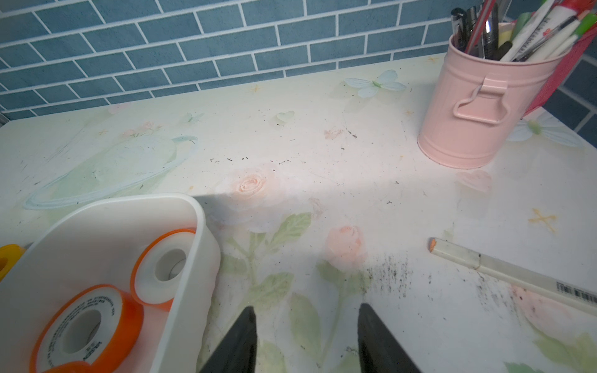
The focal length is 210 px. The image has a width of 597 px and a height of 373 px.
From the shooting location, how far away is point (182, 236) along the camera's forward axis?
0.727 feet

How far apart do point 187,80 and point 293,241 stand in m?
0.499

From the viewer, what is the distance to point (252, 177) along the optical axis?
1.003ft

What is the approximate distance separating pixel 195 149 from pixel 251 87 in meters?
0.205

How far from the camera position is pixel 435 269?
0.199m

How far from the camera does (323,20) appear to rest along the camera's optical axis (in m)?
0.437

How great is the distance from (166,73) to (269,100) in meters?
0.283

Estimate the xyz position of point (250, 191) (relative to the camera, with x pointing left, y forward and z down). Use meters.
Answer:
(0.070, 0.289, -0.003)

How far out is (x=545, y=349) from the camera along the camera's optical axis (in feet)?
0.511

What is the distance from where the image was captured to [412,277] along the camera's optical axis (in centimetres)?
19.7

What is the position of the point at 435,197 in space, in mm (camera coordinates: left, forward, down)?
(-157, 245, 5)

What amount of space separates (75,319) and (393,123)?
43.4cm

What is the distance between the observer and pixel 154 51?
470mm

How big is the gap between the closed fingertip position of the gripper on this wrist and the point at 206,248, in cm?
12.1

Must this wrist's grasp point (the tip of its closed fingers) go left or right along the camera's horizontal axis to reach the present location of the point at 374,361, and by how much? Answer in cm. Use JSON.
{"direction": "right", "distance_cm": 2.4}

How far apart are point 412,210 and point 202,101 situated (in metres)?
0.464

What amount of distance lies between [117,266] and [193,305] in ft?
0.516

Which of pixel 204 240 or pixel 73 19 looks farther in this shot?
pixel 73 19

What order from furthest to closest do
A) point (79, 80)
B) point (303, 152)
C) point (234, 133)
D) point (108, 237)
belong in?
point (79, 80) → point (234, 133) → point (303, 152) → point (108, 237)

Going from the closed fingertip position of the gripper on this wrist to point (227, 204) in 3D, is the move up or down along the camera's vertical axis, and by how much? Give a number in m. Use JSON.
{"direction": "up", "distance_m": 0.037}

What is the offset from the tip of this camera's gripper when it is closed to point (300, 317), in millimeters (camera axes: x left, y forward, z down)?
(1, 94, 53)

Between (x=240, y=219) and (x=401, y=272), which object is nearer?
(x=401, y=272)

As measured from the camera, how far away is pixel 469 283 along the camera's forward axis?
0.618ft

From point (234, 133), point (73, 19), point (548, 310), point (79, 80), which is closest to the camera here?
point (548, 310)

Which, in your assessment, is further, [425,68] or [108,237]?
[425,68]

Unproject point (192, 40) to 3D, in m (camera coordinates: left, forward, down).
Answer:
(0.238, 0.456, -0.311)

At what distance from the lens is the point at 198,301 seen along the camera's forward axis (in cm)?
16.5
